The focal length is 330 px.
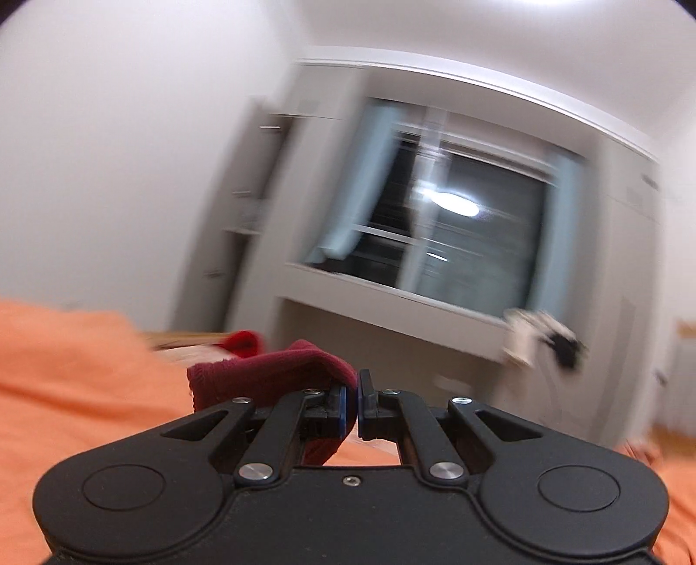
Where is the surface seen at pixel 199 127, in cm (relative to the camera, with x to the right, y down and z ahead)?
(-87.8, -97.8, 150.8)

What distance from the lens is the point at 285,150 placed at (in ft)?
7.647

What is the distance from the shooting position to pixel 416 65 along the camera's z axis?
188.8 cm

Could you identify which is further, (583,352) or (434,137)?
(434,137)

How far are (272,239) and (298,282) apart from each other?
32.6cm

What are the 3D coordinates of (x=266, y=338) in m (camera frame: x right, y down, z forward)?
(-0.526, 0.240, 1.915)

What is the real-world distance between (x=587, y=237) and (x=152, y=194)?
8.991ft

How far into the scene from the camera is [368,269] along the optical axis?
2.627m

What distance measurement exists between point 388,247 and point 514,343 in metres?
1.335

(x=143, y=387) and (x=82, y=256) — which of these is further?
(x=82, y=256)

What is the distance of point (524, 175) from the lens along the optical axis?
97.73 inches

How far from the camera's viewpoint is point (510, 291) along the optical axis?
2516 mm

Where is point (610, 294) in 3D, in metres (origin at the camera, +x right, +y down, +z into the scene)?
(1.592, -0.027, 1.546)

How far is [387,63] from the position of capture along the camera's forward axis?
192.7 cm

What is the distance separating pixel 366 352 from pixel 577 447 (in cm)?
227.6

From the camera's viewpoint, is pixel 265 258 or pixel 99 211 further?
pixel 265 258

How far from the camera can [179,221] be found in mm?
1637

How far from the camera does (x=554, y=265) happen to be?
2.048 metres

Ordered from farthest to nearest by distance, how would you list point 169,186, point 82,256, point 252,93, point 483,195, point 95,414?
point 483,195 → point 252,93 → point 169,186 → point 82,256 → point 95,414

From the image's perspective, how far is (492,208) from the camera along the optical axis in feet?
8.474

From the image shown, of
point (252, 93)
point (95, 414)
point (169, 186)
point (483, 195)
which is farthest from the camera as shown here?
point (483, 195)

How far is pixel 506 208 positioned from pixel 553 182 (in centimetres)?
51.6

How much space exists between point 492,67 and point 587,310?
182.9 cm
